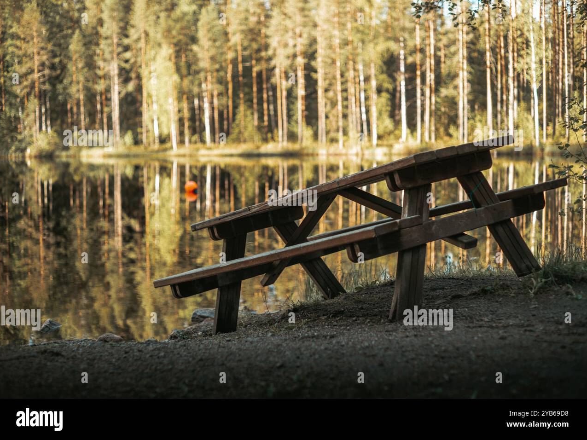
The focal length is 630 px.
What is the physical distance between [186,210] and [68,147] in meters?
48.7

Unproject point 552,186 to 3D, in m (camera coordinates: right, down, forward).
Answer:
(2.76, -0.36, 6.69)

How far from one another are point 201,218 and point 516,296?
54.7ft

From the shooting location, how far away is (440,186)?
1203 inches

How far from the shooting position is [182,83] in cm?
7241

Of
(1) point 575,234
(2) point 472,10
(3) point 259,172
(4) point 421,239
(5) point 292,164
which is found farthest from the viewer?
(5) point 292,164

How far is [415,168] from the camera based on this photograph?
19.9ft

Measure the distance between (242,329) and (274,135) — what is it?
67.9 m

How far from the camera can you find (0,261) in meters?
15.1

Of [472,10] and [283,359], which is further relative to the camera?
[472,10]

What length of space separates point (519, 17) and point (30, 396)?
52403 mm

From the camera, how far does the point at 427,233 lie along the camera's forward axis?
6.03 meters

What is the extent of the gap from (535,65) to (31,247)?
39.6m

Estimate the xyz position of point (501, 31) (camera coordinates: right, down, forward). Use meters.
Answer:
(16.10, -14.58, 48.75)

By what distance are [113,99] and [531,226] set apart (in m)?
60.2

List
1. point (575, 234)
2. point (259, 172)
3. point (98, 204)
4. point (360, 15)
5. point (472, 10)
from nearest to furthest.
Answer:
point (472, 10)
point (575, 234)
point (98, 204)
point (259, 172)
point (360, 15)

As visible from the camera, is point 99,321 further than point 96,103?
No

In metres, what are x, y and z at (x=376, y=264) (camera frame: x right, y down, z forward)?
(1.59, 0.86, 12.09)

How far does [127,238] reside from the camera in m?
19.0

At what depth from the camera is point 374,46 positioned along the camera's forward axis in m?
58.7

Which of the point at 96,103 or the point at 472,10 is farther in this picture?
the point at 96,103

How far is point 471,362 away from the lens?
440cm

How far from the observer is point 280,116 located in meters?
69.9
